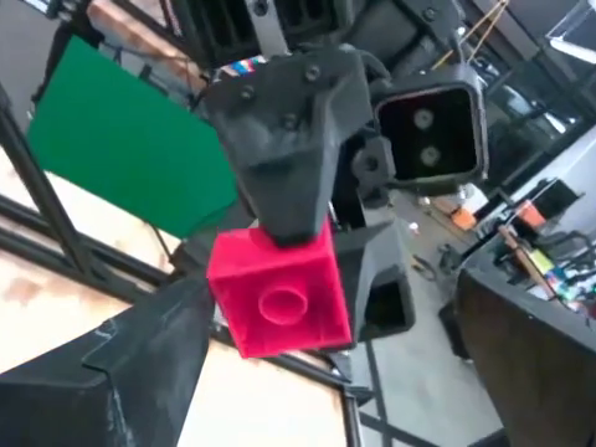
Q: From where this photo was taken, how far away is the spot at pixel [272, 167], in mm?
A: 117 mm or so.
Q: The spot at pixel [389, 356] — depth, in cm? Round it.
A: It's about 265 cm away.
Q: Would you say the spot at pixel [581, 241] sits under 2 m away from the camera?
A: No
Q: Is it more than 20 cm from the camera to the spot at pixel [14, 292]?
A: Yes
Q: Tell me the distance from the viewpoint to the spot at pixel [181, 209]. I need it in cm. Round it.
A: It's roughly 172 cm from the lens.
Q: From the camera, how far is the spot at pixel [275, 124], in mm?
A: Estimated at 145 mm.
